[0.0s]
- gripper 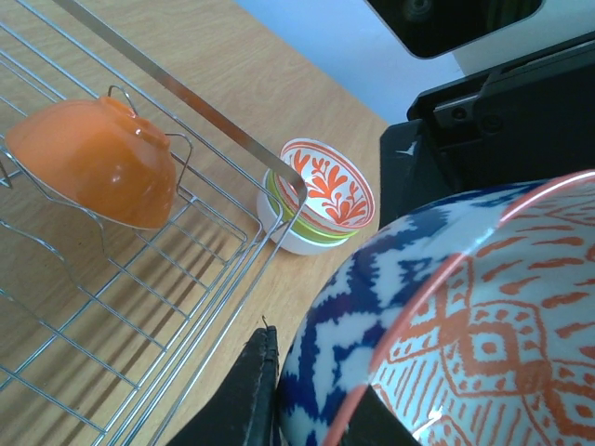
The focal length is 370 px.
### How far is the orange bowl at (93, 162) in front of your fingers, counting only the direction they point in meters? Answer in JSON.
{"estimate_m": 0.143}

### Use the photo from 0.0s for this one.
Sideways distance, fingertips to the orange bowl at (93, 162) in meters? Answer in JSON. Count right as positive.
{"right_m": -0.127}

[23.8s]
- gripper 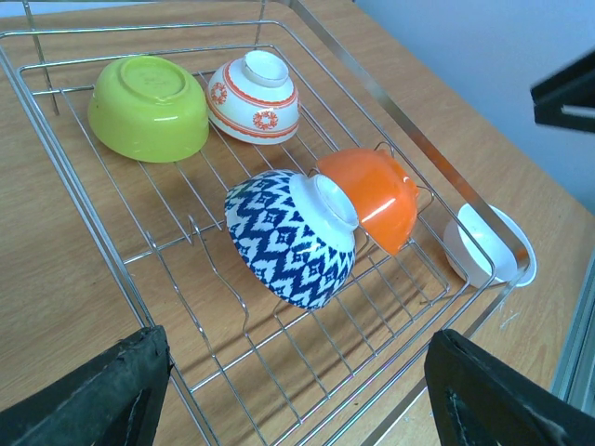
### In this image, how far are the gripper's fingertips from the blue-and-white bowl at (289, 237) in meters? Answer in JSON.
{"estimate_m": 0.140}

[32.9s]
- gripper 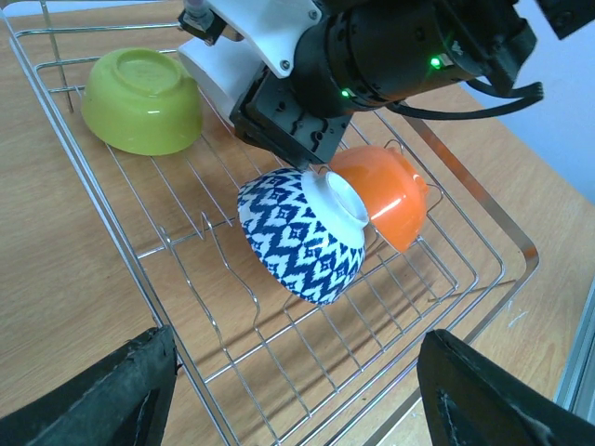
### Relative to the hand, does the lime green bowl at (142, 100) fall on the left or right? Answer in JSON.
{"estimate": "left"}

